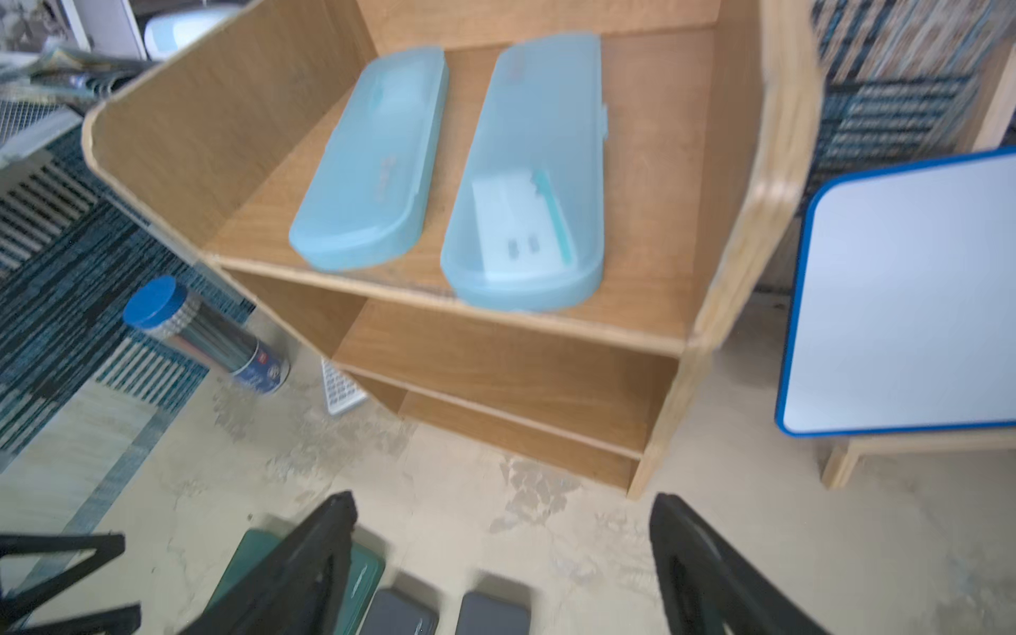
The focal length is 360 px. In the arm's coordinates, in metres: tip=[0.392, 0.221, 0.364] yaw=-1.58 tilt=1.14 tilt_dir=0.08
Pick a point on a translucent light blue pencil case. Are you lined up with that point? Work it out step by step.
Translucent light blue pencil case: pixel (357, 223)
Spot straight below the gripper: (570, 594)
Offset right in the image ≈ -0.079 m
Offset up in the image ≈ 0.134 m
Image right, in the arm's axes = (cos(yaw), sin(yaw)) = (cos(-1.58), sin(-1.58)) = (-0.009, -1.000)
Image up, in the arm's axes = (-sin(yaw), cos(yaw)) = (1.000, -0.009)
Move = offset right × image right + offset up × image up = -0.079 × (-0.009, -1.000) + 0.134 × (1.000, -0.009) = (0.135, 0.078) m
Target = tip + move = (0.392, 0.221) + (0.135, 0.078) = (0.527, 0.299) m
Length of the move = √(0.135² + 0.078²) = 0.156 m
Lined up (within 0.02 m)? 0.156 ≥ 0.02, so no
